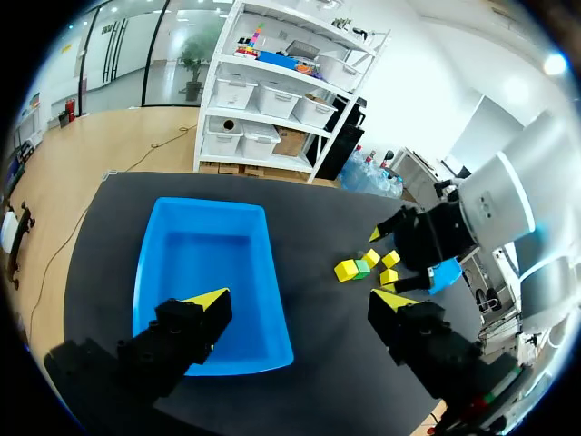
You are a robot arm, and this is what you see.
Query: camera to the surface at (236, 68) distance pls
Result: It's roughly 1204 mm from the lens.
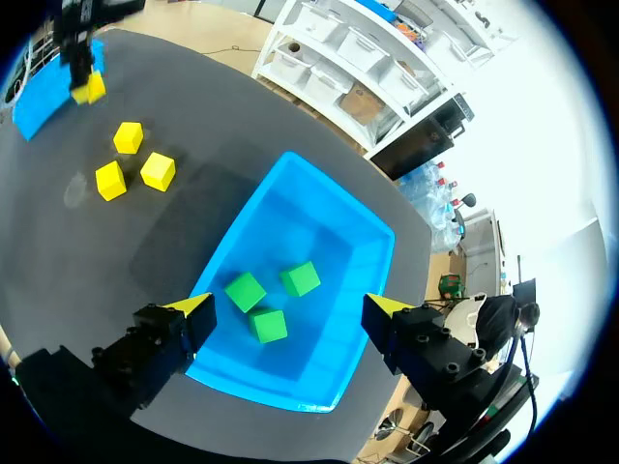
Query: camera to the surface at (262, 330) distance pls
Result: It's roughly 172 mm from the lens.
